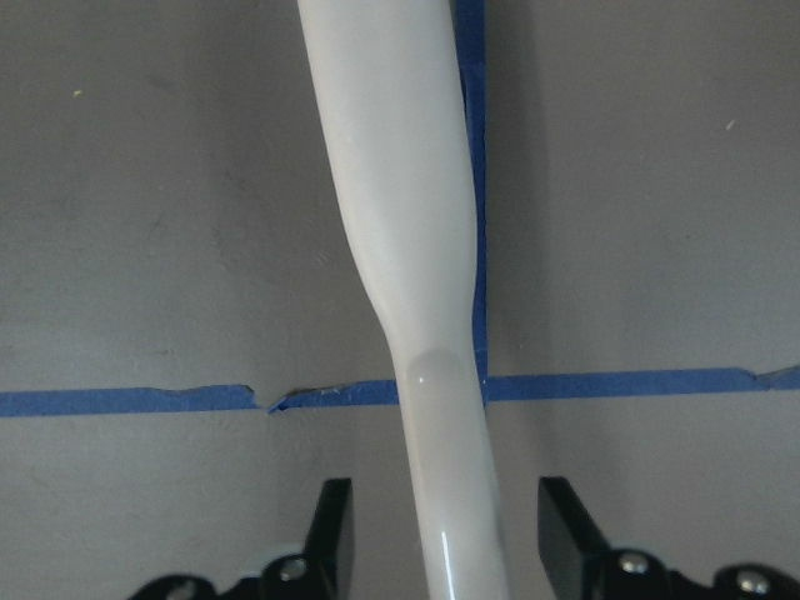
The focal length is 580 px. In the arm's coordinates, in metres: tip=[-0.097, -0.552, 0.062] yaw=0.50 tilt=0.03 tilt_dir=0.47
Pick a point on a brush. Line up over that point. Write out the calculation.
Brush: pixel (389, 188)
Spot straight below the gripper: (445, 510)
Error right in the picture: about -0.013 m
Error up in the picture: about 0.088 m
Picture right, in the arm's axes = (cos(yaw), sin(yaw)) = (cos(0.50), sin(0.50)) = (0.878, 0.479)
Picture up, in the arm's axes = (-sin(yaw), cos(yaw)) = (-0.479, 0.878)
Move = error right * picture right + error up * picture up = -0.013 * (0.878, 0.479) + 0.088 * (-0.479, 0.878) = (-0.054, 0.071) m
New position = tip + move = (-0.097, -0.552) + (-0.054, 0.071) = (-0.151, -0.481) m
Length of the move = sqrt((-0.054)^2 + 0.071^2) = 0.089 m
Already lined up (within 0.02 m)? 0.089 >= 0.02, so no
